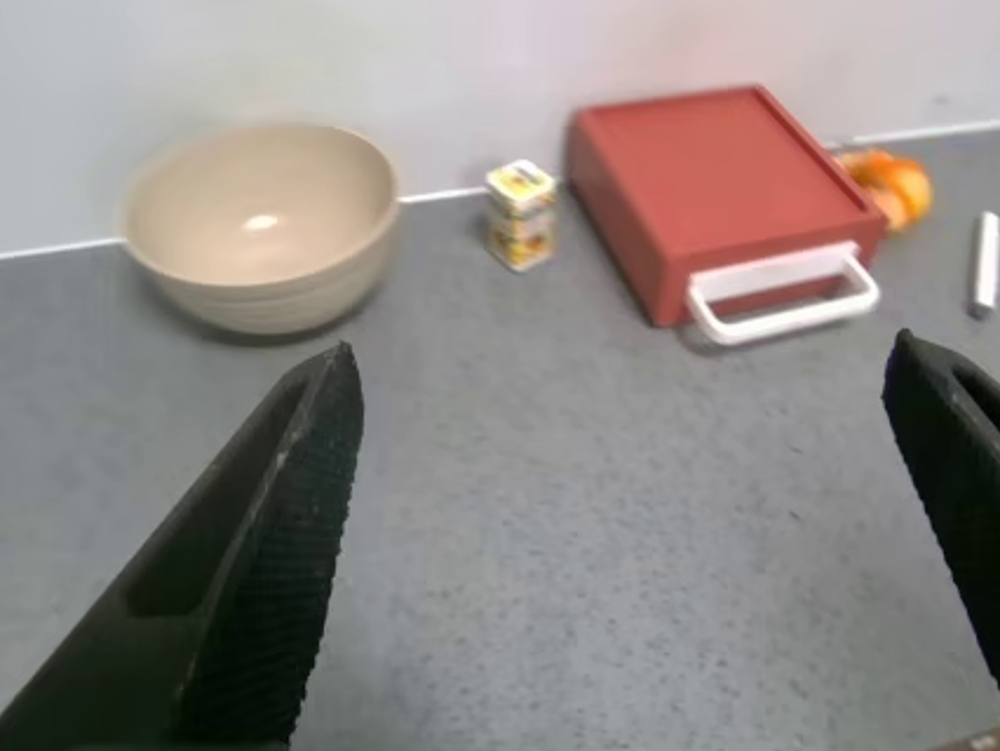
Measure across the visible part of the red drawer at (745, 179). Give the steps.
Real size ≈ 21.5 cm
Edges: (595, 228), (830, 152)
Size in the image = √((830 - 595)² + (228 - 152)²) = 247 px
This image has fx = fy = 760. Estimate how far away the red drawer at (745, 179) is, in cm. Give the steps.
Distance from the camera = focal length · real size / size in the image = 760 · 21.5 / 247 = 66.2 cm
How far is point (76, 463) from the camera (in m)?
0.51
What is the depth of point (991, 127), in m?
0.85
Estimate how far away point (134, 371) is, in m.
0.56
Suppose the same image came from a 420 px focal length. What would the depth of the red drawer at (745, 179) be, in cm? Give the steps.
Distance from the camera = focal length · real size / size in the image = 420 · 21.5 / 247 = 36.6 cm
